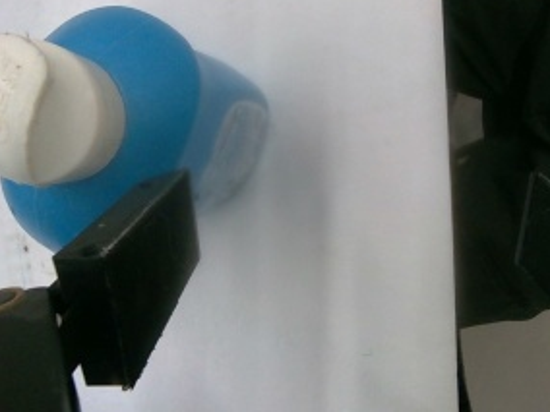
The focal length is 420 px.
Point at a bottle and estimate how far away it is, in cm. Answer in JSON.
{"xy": [97, 107], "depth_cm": 9.5}
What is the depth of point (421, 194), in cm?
28.2
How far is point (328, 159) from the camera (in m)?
0.281
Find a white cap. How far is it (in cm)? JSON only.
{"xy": [39, 109], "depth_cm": 8.5}
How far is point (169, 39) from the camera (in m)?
0.121
